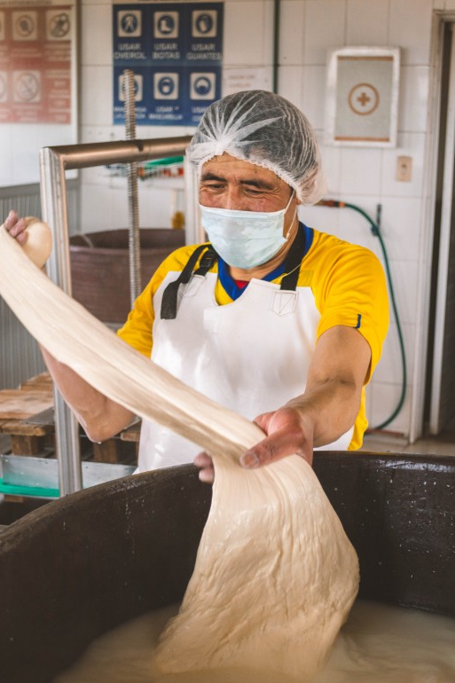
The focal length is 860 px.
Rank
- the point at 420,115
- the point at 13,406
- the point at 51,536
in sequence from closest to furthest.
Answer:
the point at 51,536 → the point at 13,406 → the point at 420,115

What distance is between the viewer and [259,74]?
4.23 meters

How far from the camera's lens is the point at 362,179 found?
13.6 feet

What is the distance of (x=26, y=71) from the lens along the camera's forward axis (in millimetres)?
4647

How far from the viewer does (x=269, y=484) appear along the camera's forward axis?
1.22 meters

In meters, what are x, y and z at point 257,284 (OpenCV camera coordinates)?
(0.06, -0.12, 1.75)

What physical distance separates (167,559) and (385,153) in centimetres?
310

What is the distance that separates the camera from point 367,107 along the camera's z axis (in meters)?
4.02

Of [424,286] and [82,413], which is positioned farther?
[424,286]

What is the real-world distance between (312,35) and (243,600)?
3420 mm

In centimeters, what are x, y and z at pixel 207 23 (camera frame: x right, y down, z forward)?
(-10, -158, 425)

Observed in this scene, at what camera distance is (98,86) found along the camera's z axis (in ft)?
14.9

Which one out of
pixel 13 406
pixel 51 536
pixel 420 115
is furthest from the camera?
pixel 420 115

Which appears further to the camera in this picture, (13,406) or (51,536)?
(13,406)

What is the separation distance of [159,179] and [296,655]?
11.8 ft

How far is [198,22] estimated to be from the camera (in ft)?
14.0

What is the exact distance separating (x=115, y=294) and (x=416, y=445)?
186cm

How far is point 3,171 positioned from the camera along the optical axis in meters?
4.75

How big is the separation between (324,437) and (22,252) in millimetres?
525

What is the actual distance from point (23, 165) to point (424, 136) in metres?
2.16

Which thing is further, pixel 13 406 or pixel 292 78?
pixel 292 78

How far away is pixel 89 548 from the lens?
121 centimetres

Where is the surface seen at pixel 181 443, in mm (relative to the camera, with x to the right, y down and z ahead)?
(-95, 210, 1767)
